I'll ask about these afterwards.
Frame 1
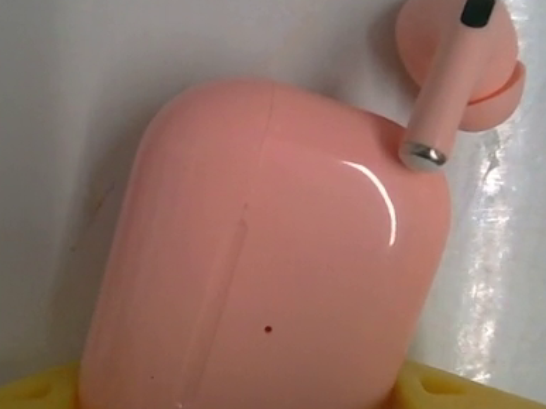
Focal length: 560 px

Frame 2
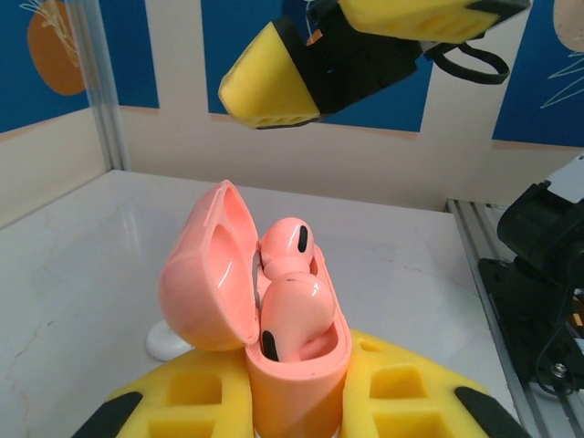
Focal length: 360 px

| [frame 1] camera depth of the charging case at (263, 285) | 7 cm. |
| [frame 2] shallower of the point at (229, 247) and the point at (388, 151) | The point at (229, 247). |
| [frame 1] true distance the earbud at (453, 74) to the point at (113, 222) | 5 cm. |
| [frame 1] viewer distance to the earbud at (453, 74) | 7 cm. |
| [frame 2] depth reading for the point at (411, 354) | 7 cm. |
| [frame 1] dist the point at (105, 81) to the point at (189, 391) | 5 cm. |
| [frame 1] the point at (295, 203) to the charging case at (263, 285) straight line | 1 cm. |
